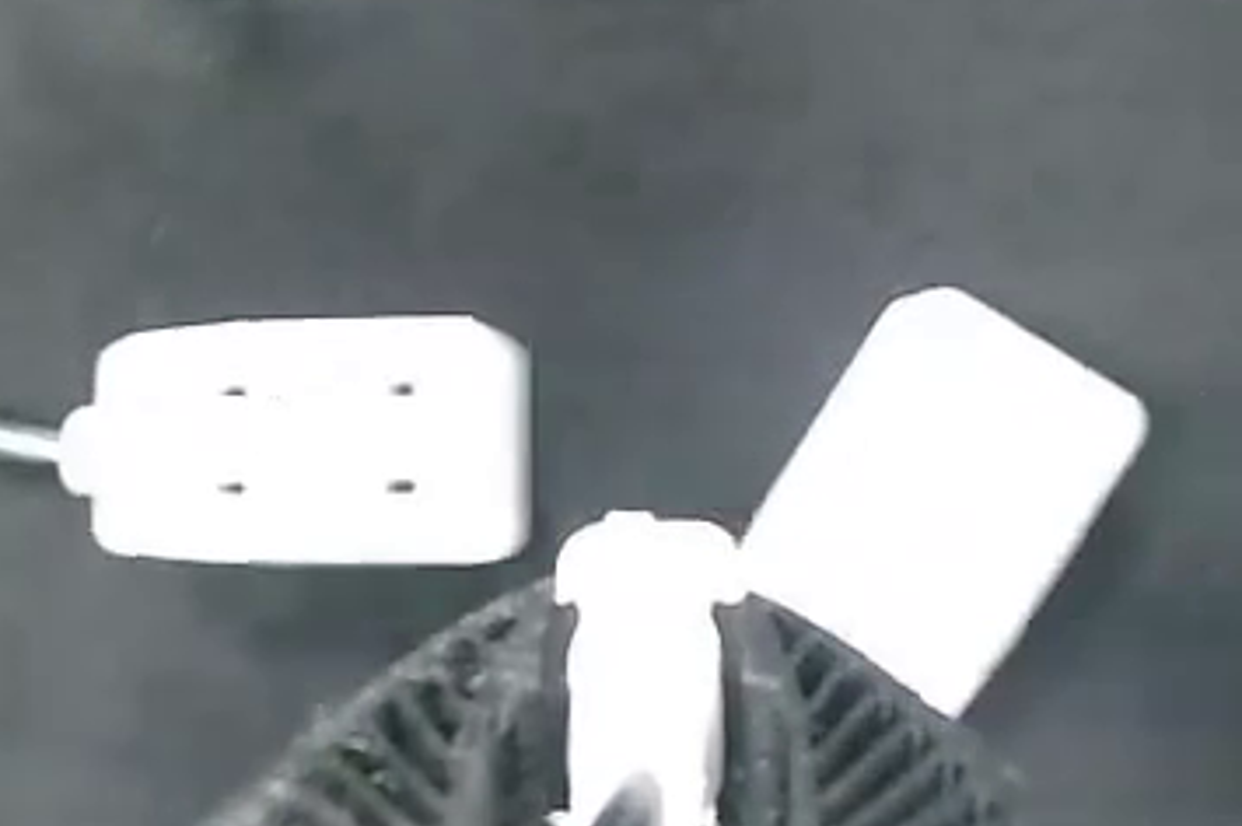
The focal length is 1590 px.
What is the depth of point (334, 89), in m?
0.216
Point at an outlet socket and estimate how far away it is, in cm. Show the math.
Location: (302, 442)
Opposite edges: (57, 441), (530, 441)
Apparent size = 530 - 57 = 473 px
Actual size ≈ 5.9 cm
Distance = focal length · actual size / apparent size = 1590 · 5.9 / 473 = 19.8 cm
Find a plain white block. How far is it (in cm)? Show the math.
Location: (946, 491)
Opposite edges: (820, 413), (1061, 568)
Apparent size = √((1061 - 820)² + (568 - 413)²) = 287 px
Actual size ≈ 3.3 cm
Distance = focal length · actual size / apparent size = 1590 · 3.3 / 287 = 18.3 cm
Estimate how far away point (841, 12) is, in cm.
20.8
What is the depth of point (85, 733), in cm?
21.0
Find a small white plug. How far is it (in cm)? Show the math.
Location: (641, 680)
Opposite edges: (568, 692), (721, 711)
Apparent size = √((721 - 568)² + (711 - 692)²) = 154 px
Actual size ≈ 1.2 cm
Distance = focal length · actual size / apparent size = 1590 · 1.2 / 154 = 12.4 cm
